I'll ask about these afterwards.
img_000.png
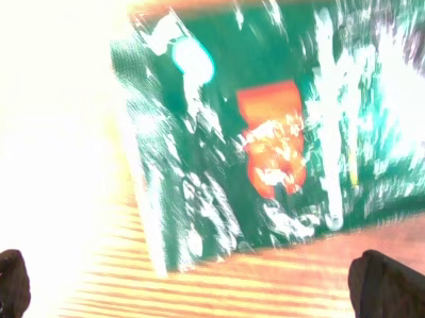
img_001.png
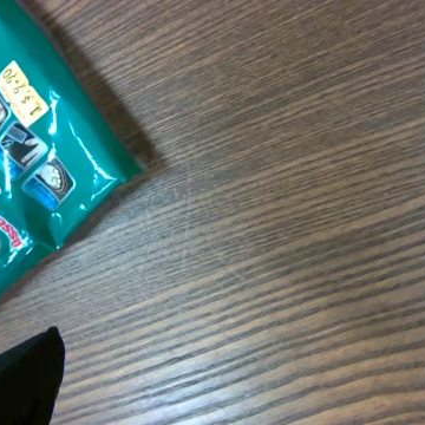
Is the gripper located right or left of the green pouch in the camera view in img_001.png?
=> right
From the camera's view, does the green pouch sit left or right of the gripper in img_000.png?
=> right
